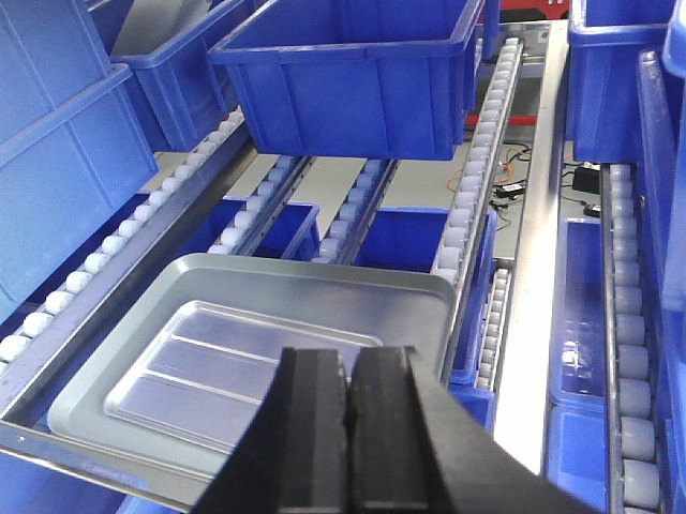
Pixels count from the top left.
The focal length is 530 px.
depth from camera for the point at (1, 224)
Options: 119.5 cm | 59.5 cm | 14.8 cm | 29.6 cm
Answer: 59.5 cm
depth from camera for the point at (621, 403)
Options: 94.0 cm | 43.1 cm
Answer: 43.1 cm
depth from camera for the point at (172, 471)
Options: 102.2 cm | 65.6 cm | 27.1 cm | 42.2 cm
Answer: 42.2 cm
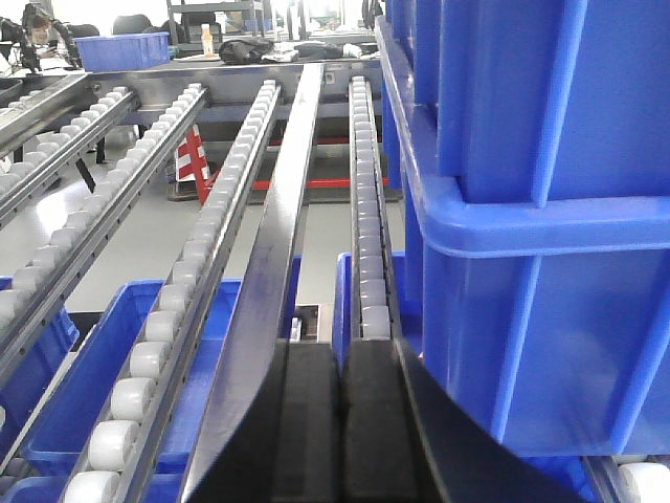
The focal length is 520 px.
depth from camera for the point at (512, 287)
Options: 22.8 cm | 36.2 cm
Answer: 22.8 cm
depth from camera for the point at (612, 416)
Options: 9.3 cm | 13.3 cm | 27.2 cm | 19.0 cm
Answer: 27.2 cm
depth from camera for the point at (364, 397)
Options: 9.2 cm | 22.7 cm | 14.4 cm | 5.8 cm
Answer: 9.2 cm
